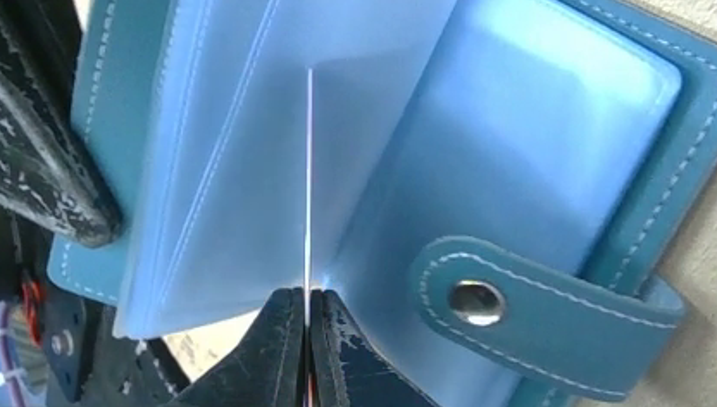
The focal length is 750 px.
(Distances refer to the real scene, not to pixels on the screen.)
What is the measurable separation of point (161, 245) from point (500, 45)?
0.080m

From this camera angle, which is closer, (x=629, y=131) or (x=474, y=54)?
(x=629, y=131)

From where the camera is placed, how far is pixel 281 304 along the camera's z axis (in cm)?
12.7

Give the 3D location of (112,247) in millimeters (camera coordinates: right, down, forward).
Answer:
(-53, 9, 159)

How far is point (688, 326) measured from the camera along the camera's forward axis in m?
0.139

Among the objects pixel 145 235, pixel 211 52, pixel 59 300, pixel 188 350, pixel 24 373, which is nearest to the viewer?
pixel 211 52

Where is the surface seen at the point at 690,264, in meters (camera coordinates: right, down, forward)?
(0.059, 0.011, 0.138)

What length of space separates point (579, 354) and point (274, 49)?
7.7cm

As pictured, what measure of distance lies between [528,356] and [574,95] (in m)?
0.049

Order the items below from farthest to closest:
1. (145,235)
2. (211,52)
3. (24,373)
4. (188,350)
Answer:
(24,373), (188,350), (145,235), (211,52)

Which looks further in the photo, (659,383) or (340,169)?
(340,169)

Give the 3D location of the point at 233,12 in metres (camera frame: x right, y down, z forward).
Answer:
(-0.022, -0.033, 0.128)

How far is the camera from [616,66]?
0.136 meters

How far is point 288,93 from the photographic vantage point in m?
0.144

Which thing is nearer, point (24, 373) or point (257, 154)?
point (257, 154)

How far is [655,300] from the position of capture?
0.450ft

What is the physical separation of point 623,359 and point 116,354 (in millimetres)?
272

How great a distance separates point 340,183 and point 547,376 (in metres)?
0.063

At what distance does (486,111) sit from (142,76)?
7.0cm

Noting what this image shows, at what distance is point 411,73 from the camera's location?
162mm

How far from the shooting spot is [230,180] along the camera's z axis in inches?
5.86

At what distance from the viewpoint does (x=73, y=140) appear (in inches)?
5.59

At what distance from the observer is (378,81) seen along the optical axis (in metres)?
0.157
